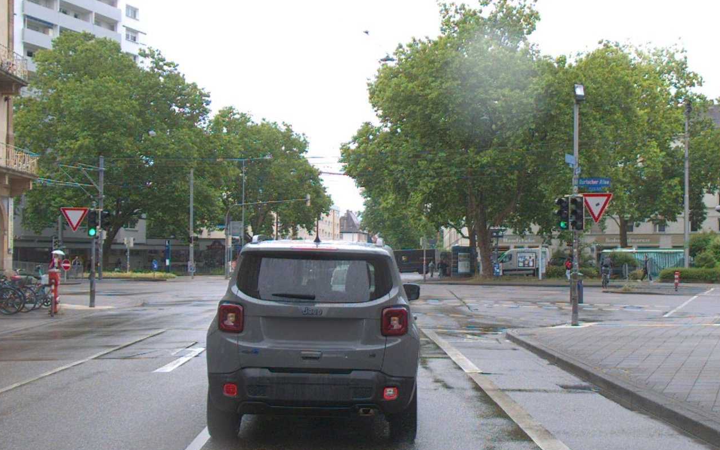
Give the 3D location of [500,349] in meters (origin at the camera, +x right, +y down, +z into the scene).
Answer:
(2.53, 2.13, 16.30)

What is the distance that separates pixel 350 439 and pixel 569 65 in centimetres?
6720

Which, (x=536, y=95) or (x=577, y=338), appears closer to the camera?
(x=577, y=338)

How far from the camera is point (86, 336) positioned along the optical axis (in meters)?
20.0

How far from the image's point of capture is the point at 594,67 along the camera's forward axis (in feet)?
214

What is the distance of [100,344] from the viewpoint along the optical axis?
17616 mm

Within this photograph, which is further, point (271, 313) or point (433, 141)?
point (433, 141)

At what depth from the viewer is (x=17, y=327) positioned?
859 inches

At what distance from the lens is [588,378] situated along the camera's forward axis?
12.3 m

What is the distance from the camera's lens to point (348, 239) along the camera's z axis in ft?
25.4

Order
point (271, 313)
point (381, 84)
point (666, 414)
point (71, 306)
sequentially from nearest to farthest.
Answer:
point (271, 313), point (666, 414), point (71, 306), point (381, 84)

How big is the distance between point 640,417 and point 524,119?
55.3 metres

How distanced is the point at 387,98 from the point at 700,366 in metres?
54.3

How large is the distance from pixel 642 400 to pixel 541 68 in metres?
55.4

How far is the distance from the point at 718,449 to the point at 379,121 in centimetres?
6276

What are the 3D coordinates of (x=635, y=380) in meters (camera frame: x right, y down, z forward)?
(3.42, 1.83, 11.16)

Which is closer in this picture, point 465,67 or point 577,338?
point 577,338

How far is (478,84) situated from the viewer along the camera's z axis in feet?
215

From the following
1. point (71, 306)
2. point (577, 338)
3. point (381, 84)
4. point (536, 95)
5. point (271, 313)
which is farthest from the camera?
point (381, 84)

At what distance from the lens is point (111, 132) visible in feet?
266

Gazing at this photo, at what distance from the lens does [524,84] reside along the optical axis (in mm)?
64760

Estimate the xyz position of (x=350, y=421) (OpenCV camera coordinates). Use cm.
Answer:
(-7, 145, 702)

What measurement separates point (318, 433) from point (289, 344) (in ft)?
2.52
